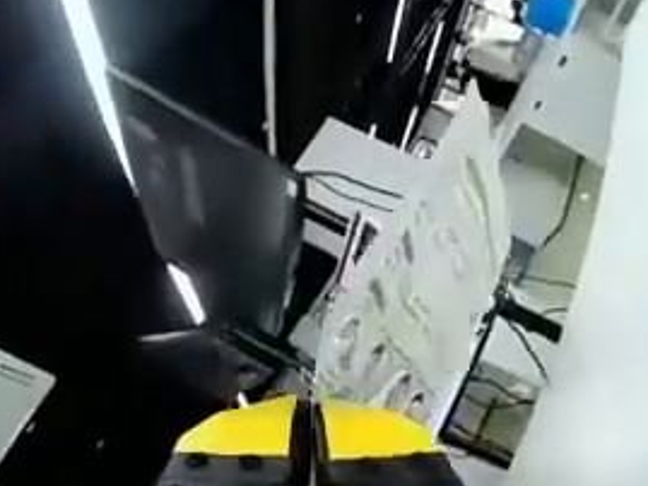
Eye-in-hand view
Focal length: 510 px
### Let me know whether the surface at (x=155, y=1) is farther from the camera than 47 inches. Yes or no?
yes

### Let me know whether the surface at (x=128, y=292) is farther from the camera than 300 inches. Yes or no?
no

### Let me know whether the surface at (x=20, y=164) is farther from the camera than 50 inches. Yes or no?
yes

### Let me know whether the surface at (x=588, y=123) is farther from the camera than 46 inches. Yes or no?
yes

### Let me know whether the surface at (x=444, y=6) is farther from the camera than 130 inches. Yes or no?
yes

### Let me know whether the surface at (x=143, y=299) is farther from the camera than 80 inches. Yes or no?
yes

